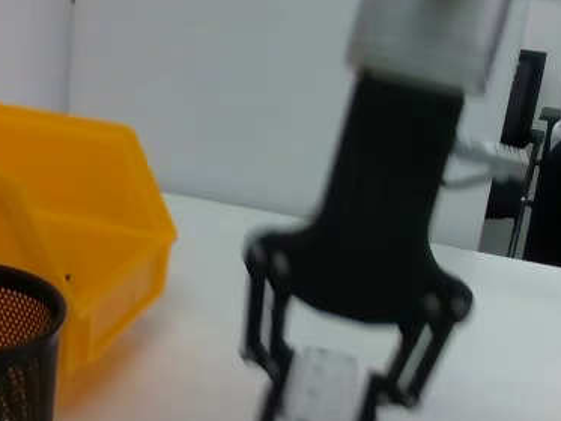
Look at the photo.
Question: What's the camera depth reading for the spot at 118,229 in cm? Just the number.
Answer: 53.6

Question: What's the camera depth reading for the spot at 248,86 in cm? Just the number.
Answer: 81.3

Question: What's the camera depth reading for the spot at 54,184 in cm? Just the number.
Answer: 53.8

Question: What's the camera depth reading for the spot at 134,251 in cm? Just the number.
Answer: 52.9

Question: What's the camera depth reading for the spot at 382,235 in cm? Just the number.
Answer: 33.3

Question: What's the camera depth reading for the spot at 444,33 in cm? Just the number.
Answer: 31.1

Question: depth of the spot at 17,272
Give it in cm. Just the number.
Answer: 33.9

